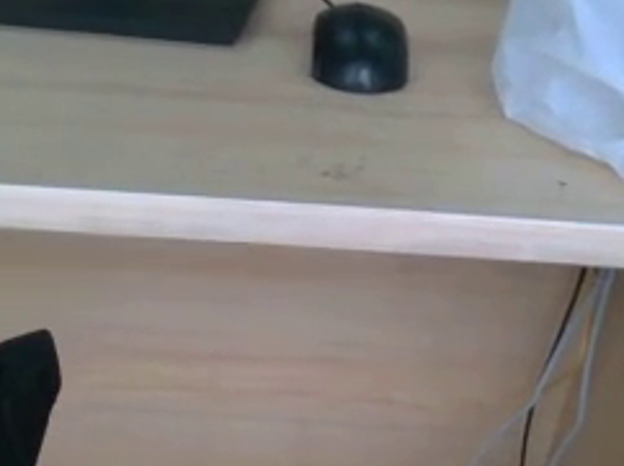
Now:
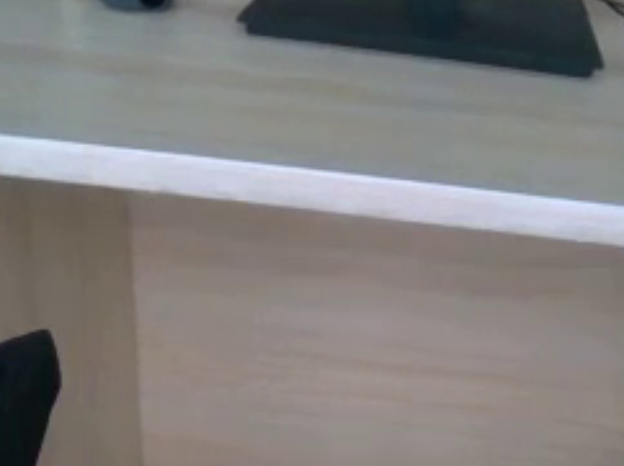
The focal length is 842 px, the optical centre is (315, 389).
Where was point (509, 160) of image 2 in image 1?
[57, 136]
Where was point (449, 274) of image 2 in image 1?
[222, 256]
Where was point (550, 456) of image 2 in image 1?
[358, 438]
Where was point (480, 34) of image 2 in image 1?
[121, 2]
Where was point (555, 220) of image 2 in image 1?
[80, 199]
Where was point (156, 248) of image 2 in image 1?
out of view
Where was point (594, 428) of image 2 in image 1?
[397, 407]
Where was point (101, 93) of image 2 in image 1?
out of view
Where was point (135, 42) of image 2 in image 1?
out of view
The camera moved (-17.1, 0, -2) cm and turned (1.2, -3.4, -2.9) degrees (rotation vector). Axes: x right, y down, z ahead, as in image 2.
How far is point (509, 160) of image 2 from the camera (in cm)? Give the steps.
In image 1: (57, 136)
Lens distortion: small
With the camera's turn undone = (57, 136) rotated by (-1.2, 3.4, 2.9) degrees = (124, 148)
Parallax in x = 124 − 509 = -385 px
Pixels from centre = 124 − 315 = -191 px
Depth = (focal length × move right − pixels from centre × move ahead) ÷ parallax = (842 × (-17.1) − (-191) × (-2)) ÷ (-385) = (-14398.2 − 382) ÷ (-385) = -14780.2 ÷ (-385) = 38.4 cm
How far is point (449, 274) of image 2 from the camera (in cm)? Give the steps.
In image 1: (222, 256)
Lens distortion: small
With the camera's turn undone = (222, 256) rotated by (-1.2, 3.4, 2.9) degrees = (279, 271)
Parallax in x = 279 − 449 = -170 px
Pixels from centre = 279 − 315 = -36 px
Depth = (focal length × move right − pixels from centre × move ahead) ÷ parallax = (842 × (-17.1) − (-36) × (-2)) ÷ (-170) = (-14398.2 − 72) ÷ (-170) = -14470.2 ÷ (-170) = 85.1 cm
